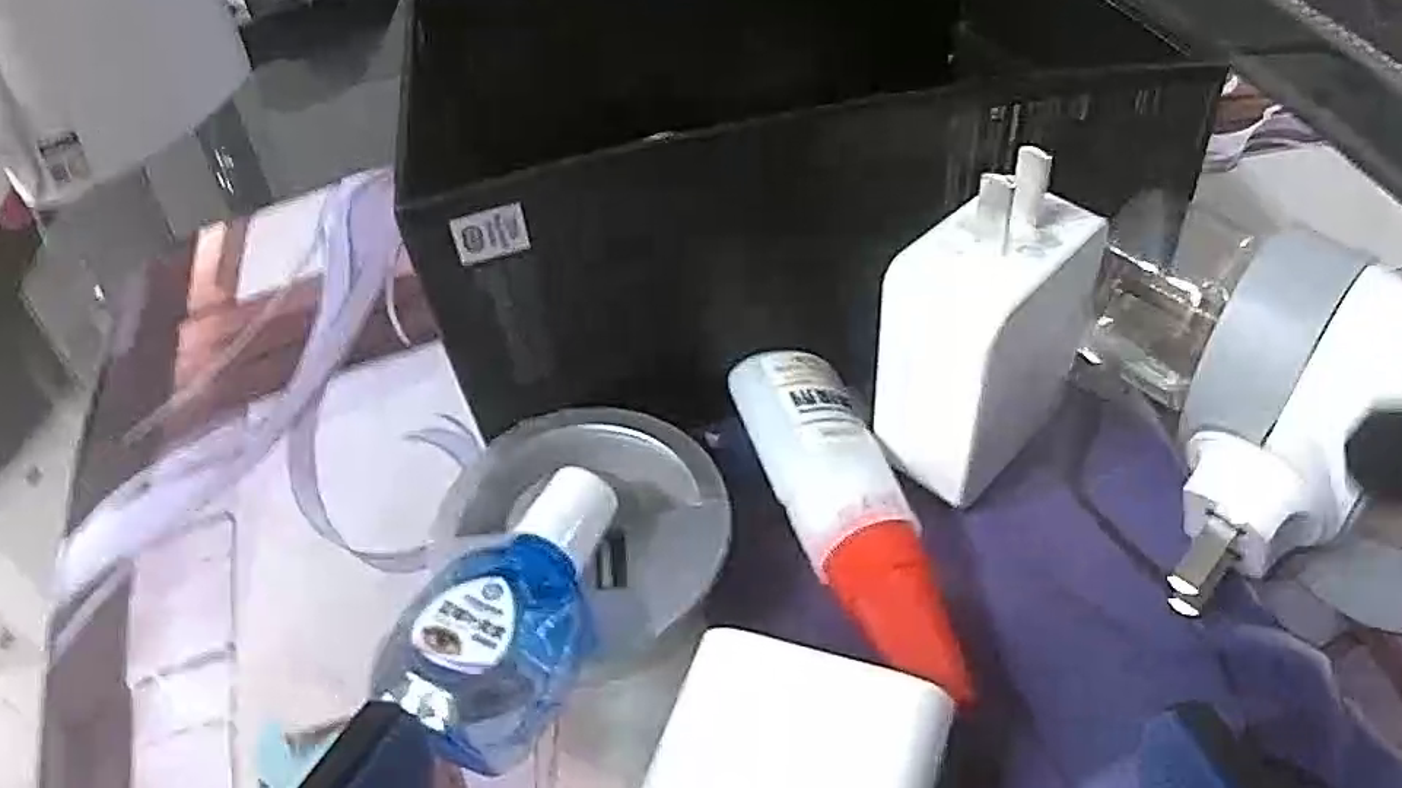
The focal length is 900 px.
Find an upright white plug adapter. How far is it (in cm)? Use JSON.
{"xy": [991, 346], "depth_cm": 14.7}
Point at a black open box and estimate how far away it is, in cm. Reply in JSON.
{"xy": [794, 168], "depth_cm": 15.8}
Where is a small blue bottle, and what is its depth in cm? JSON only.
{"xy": [489, 635], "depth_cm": 12.8}
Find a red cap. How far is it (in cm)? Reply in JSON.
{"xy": [896, 606], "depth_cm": 15.2}
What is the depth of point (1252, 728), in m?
0.15
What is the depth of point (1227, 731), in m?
0.10
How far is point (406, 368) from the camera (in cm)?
21.7
